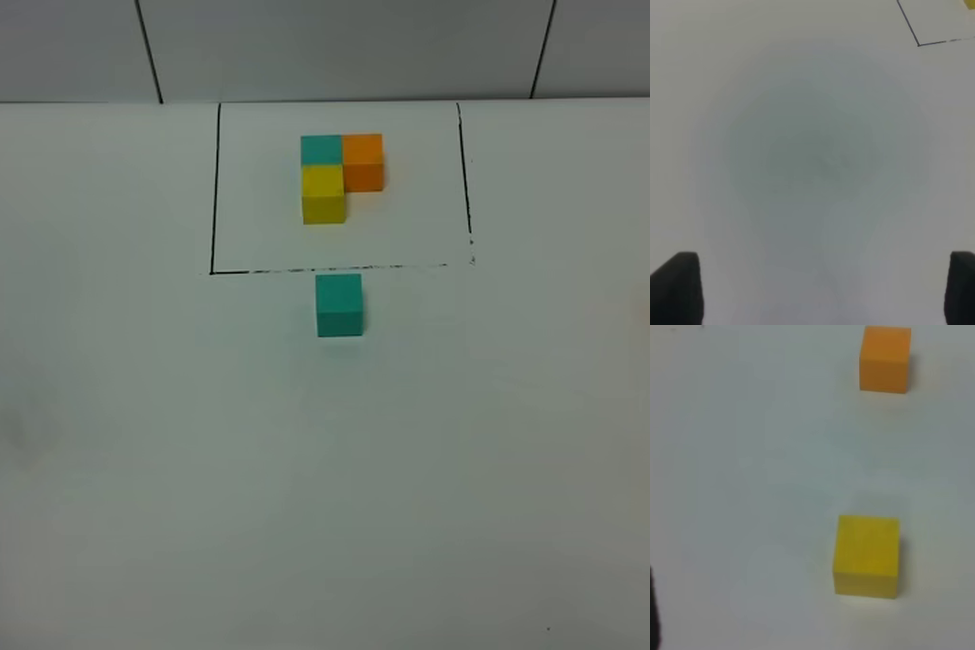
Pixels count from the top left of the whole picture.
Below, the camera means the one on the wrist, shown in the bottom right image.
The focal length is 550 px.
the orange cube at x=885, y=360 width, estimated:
37 millimetres.
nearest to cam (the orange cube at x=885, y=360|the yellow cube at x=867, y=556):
The yellow cube.
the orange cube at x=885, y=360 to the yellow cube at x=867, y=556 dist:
161 millimetres.
